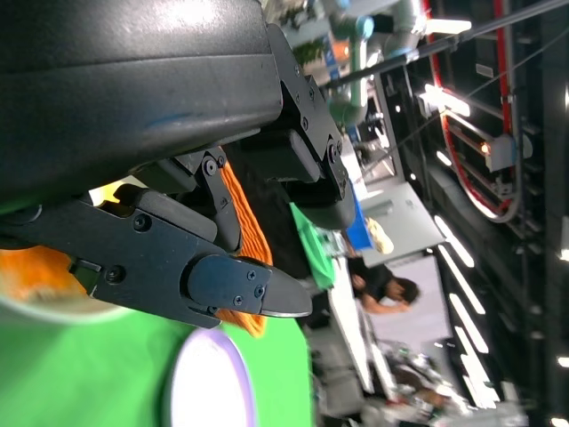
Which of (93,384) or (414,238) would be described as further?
(414,238)

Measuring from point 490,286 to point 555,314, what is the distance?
44.09 inches

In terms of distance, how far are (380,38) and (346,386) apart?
2.68 m

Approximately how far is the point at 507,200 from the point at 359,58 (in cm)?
413.2

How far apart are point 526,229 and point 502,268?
835mm

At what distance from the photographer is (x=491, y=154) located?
13.837 ft

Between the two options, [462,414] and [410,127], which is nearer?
[462,414]

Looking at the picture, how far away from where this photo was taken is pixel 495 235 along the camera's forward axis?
16.591 ft

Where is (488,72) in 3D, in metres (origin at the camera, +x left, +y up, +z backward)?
(-2.397, 1.720, -4.187)

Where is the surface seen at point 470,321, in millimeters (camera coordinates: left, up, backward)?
(-2785, -1660, -5361)

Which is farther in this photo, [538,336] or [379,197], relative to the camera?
[538,336]

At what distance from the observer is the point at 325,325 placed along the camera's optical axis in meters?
1.54

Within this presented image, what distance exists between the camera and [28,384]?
24.6cm

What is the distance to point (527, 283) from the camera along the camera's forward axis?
14.765ft

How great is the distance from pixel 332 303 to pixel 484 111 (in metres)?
4.28

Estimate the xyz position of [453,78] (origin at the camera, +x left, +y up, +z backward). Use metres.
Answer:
(-2.315, 1.926, -4.917)

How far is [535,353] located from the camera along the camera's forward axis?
15.844 ft

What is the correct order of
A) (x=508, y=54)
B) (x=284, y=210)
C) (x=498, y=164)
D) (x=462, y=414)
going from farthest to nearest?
(x=498, y=164), (x=508, y=54), (x=462, y=414), (x=284, y=210)

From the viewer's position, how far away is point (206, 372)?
1.424 feet

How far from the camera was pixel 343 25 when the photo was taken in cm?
131.1

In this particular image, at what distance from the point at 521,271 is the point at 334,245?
456.4cm

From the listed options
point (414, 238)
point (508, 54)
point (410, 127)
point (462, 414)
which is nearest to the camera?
point (414, 238)

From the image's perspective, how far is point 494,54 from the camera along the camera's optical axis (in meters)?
4.00
